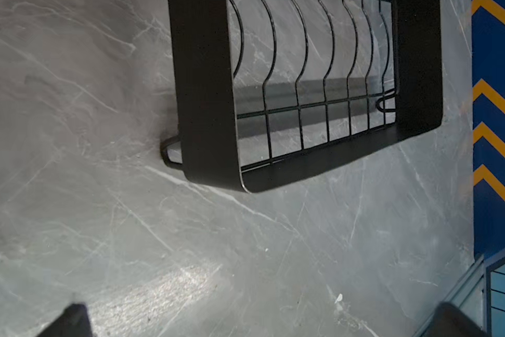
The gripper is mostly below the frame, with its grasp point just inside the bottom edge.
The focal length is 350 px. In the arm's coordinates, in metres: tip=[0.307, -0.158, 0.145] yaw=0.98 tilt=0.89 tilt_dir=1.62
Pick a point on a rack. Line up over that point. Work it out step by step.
Rack: pixel (202, 35)
Where the gripper would land: (93, 229)
Gap right in the image ≈ 0.030 m
Gap up in the image ≈ 0.092 m
Image right, in the arm's axes = (cos(yaw), sin(yaw)) = (cos(0.98), sin(0.98)) = (0.557, 0.830)
Image up, in the arm's axes = (-sin(yaw), cos(yaw)) = (-0.830, 0.557)
Move = gap right × image right + gap up × image up = 0.030 × (0.557, 0.830) + 0.092 × (-0.830, 0.557) = (-0.060, 0.076) m
Goal = tip + move = (0.307, -0.158) + (-0.060, 0.076) = (0.247, -0.082) m
Length of the move = √((-0.060)² + 0.076²) = 0.097 m
Lined up to begin with (within 0.02 m)? 0.097 ≥ 0.02, so no
